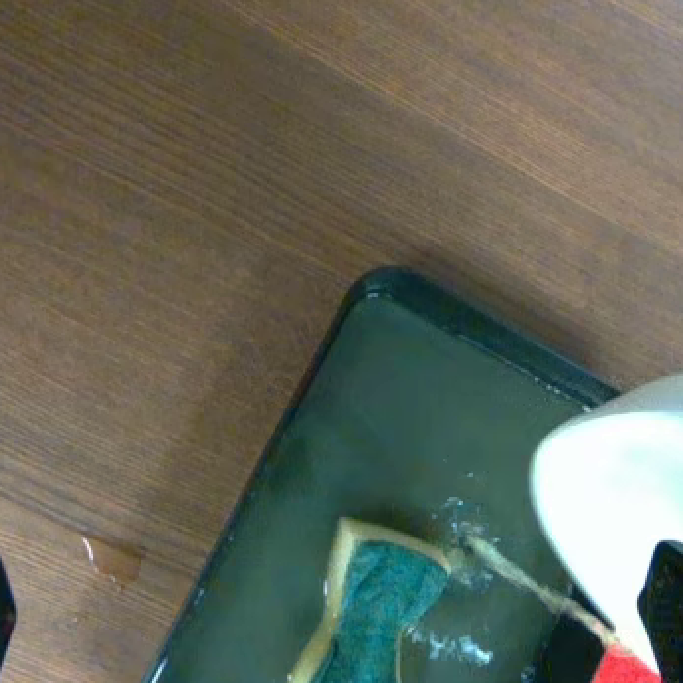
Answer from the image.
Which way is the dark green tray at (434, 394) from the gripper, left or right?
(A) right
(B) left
A
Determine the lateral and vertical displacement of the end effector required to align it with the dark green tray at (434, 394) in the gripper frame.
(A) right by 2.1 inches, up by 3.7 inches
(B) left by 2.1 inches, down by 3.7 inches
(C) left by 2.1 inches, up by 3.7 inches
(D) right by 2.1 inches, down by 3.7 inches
D
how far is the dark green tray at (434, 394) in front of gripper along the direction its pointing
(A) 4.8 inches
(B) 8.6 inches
B
